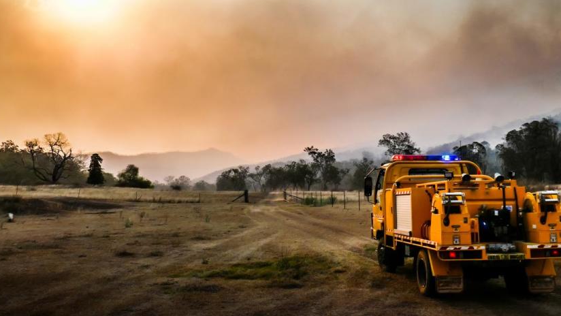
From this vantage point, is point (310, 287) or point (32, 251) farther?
point (32, 251)

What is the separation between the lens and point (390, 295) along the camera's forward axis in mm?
8995

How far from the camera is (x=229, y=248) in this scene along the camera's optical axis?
17.0m

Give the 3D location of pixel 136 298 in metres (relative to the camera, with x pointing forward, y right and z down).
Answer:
(8.97, -3.00, 2.93)

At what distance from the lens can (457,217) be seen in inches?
302

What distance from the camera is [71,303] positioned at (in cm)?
860

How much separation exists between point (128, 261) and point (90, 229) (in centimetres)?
1194

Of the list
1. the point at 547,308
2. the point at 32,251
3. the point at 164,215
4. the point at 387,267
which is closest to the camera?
the point at 547,308

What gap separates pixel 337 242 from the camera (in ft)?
61.2

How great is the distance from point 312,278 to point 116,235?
13.9 m

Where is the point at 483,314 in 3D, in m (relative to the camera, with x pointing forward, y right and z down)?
(7.26, 3.47, 2.69)

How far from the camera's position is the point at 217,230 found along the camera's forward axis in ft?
80.8

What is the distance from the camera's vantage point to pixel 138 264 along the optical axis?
1349 centimetres

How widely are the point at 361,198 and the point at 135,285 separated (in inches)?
2098

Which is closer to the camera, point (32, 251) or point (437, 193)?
point (437, 193)

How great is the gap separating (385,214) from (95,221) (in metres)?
25.0

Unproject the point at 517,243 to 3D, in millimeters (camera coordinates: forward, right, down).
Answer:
(8077, 4504, 1628)

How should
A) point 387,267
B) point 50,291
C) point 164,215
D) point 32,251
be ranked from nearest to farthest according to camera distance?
point 50,291 → point 387,267 → point 32,251 → point 164,215

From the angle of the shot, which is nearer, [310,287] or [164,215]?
[310,287]

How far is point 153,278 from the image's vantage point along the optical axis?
11.3m

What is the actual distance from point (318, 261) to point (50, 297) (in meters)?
7.50

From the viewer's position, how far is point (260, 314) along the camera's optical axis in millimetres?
7664

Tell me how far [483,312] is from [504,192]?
2.53 metres
